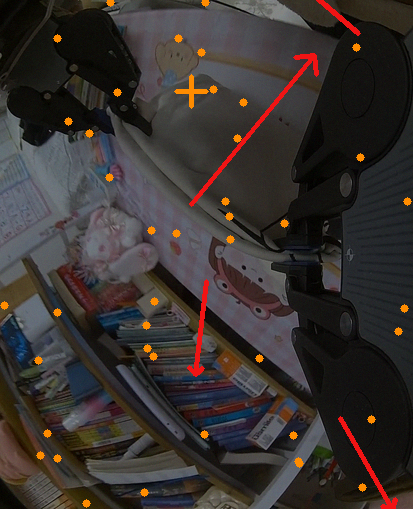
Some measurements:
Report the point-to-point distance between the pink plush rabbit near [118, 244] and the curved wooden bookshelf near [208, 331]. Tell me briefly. I'd say 0.319m.
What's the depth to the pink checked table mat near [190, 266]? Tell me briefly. About 0.545m from the camera.
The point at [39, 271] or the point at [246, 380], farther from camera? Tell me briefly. The point at [39, 271] is deeper.
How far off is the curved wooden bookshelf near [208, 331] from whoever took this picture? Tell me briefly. Estimated at 0.584m.
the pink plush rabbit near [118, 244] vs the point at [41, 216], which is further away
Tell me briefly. The point at [41, 216] is further.
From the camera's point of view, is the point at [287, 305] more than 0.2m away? Yes.
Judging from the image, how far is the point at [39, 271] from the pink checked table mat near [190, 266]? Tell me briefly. Estimated: 0.543m.
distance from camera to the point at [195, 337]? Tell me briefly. Somewhere near 0.602m.
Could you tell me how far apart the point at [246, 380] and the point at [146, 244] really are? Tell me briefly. Estimated: 0.433m.
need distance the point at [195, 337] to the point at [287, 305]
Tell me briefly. I get 0.301m.
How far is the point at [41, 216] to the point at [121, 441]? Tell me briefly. Estimated: 1.135m.
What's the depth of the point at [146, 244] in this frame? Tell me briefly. I'd say 0.591m.
